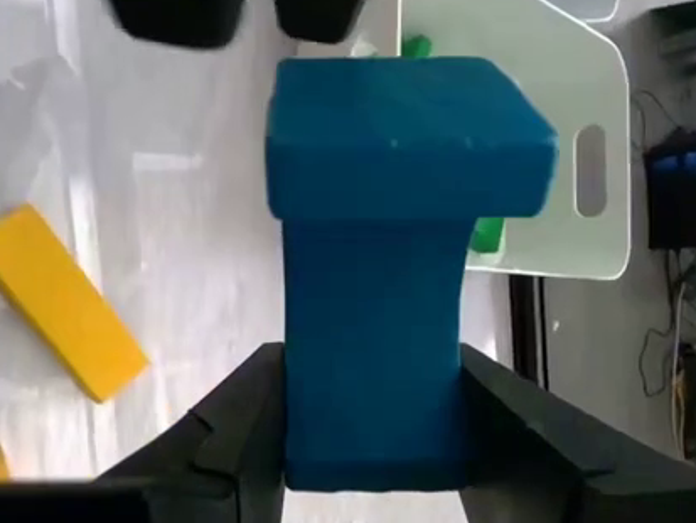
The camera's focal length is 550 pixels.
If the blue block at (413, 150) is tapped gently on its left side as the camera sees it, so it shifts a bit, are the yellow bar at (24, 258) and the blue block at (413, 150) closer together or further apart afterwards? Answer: Further apart.
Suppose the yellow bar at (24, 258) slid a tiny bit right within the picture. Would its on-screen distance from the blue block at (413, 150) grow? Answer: No.
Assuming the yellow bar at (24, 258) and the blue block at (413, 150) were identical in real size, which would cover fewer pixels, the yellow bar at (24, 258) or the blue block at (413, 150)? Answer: The yellow bar.
